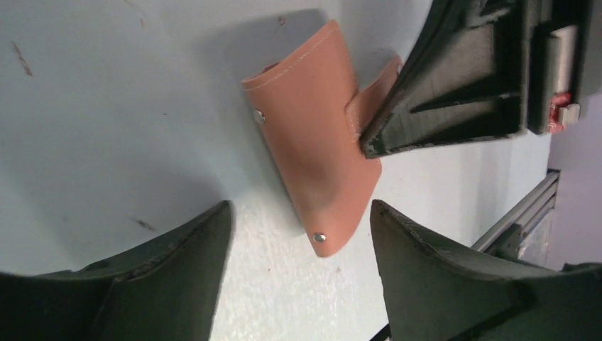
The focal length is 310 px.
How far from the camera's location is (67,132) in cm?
10.8

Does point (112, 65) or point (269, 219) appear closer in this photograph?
point (112, 65)

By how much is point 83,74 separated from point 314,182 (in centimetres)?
10.5

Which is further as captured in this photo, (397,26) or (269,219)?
(397,26)

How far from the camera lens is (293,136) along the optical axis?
14.3 cm

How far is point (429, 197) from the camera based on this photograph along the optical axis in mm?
279

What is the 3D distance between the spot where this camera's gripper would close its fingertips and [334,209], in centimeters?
2.9

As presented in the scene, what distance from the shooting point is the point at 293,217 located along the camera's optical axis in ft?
0.592

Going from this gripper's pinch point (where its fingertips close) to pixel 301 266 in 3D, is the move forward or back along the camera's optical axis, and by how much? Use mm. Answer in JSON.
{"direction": "forward", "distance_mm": 42}

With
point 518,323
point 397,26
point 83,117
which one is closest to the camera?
point 518,323

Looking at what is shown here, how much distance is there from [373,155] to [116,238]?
0.134 m

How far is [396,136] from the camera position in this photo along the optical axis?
0.555ft

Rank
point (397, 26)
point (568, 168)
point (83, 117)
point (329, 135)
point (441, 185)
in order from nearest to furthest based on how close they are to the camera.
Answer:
point (83, 117), point (329, 135), point (397, 26), point (441, 185), point (568, 168)

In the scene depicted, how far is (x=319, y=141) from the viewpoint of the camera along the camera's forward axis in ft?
0.502

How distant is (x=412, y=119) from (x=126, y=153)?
137 mm

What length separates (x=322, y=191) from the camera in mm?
161

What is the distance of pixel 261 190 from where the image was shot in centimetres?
16.3

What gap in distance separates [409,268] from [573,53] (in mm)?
115

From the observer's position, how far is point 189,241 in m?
0.096

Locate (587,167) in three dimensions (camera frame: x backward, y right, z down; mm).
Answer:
(-540, 509, -8)

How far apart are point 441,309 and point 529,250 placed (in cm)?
58.2

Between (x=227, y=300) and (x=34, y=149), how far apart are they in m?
0.109

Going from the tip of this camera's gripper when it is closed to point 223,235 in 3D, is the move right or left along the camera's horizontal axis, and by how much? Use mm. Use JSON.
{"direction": "left", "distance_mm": 34}

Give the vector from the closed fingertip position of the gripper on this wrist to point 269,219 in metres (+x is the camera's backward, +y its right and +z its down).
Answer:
(-0.020, -0.017, 0.009)

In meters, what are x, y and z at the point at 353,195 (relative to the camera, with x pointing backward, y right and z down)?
(-0.182, 0.031, 0.014)

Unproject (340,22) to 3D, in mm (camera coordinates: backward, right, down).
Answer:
(-178, 22, -87)

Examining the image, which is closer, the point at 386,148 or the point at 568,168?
the point at 386,148
